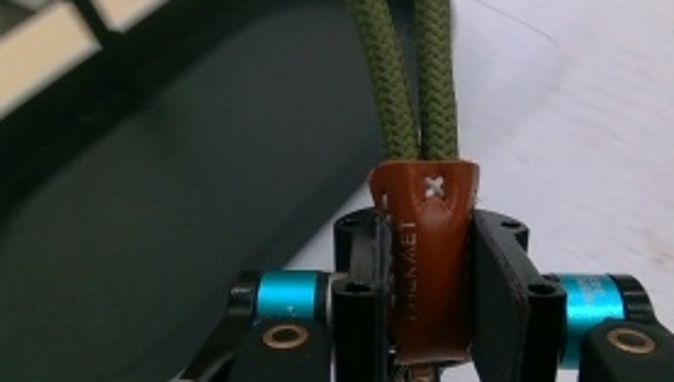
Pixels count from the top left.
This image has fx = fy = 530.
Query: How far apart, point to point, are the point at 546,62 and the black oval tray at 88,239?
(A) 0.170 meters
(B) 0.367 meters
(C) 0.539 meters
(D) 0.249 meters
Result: D
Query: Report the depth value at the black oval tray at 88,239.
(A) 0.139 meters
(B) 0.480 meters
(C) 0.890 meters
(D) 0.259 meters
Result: D
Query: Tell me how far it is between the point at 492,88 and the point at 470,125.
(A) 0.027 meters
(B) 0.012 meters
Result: A
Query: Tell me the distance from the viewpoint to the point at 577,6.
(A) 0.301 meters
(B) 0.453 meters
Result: A
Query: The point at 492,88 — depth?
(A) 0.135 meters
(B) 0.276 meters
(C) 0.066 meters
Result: B
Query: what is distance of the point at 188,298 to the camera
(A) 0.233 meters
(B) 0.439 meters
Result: A
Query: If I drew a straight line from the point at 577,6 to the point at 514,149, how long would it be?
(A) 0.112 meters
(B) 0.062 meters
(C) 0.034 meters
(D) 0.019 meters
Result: A
